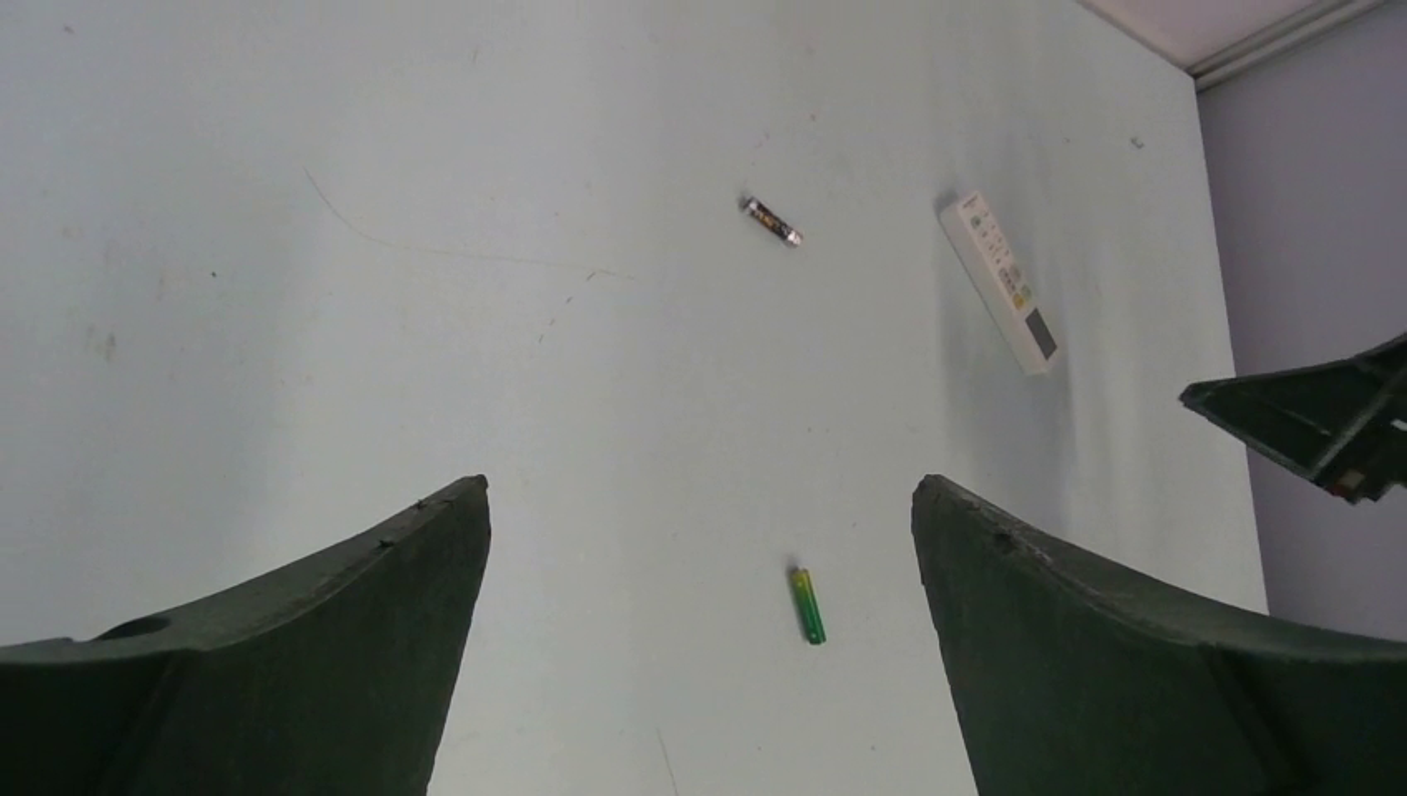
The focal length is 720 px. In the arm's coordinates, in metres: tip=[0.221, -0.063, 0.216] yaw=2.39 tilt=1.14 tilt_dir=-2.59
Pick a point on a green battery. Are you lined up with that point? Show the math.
Green battery: at (803, 592)
Going straight down, the gripper lands at: (475, 517)
Offset right in the picture ~ 0.189 m
Offset up in the picture ~ -0.041 m
Picture right, in the arm's axes = (cos(yaw), sin(yaw)) = (cos(2.39), sin(2.39)) = (-0.731, 0.683)
Picture up, in the arm's axes = (-sin(yaw), cos(yaw)) = (-0.683, -0.731)
Move = offset right * picture right + offset up * picture up = 0.189 * (-0.731, 0.683) + (-0.041) * (-0.683, -0.731) = (-0.110, 0.159) m
New position = tip + move = (0.221, -0.063) + (-0.110, 0.159) = (0.111, 0.096) m
Length of the move = sqrt((-0.110)**2 + 0.159**2) = 0.193 m
Lined up (within 0.02 m)? 0.193 >= 0.02, so no
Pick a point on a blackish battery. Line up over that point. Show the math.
Blackish battery: at (754, 208)
Going straight down, the gripper lands at: (475, 517)
Offset right in the picture ~ 0.157 m
Offset up in the picture ~ 0.192 m
Picture right, in the arm's axes = (cos(yaw), sin(yaw)) = (cos(2.39), sin(2.39)) = (-0.731, 0.683)
Picture up, in the arm's axes = (-sin(yaw), cos(yaw)) = (-0.683, -0.731)
Move = offset right * picture right + offset up * picture up = 0.157 * (-0.731, 0.683) + 0.192 * (-0.683, -0.731) = (-0.246, -0.033) m
New position = tip + move = (0.221, -0.063) + (-0.246, -0.033) = (-0.025, -0.096) m
Length of the move = sqrt((-0.246)**2 + (-0.033)**2) = 0.248 m
Lined up already (within 0.02 m)? 0.248 >= 0.02, so no
